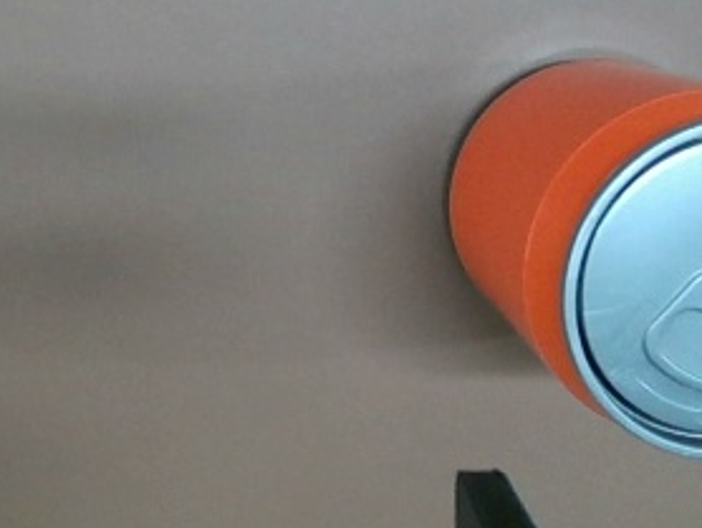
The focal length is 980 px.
Estimate how far from the lens pixel (503,372) is. (in cm) Round it. 70
Which has the larger depth value, pixel (412,162) or pixel (521,276)? pixel (412,162)
Let me know the depth of pixel (640,301). (in cm) Round it. 47
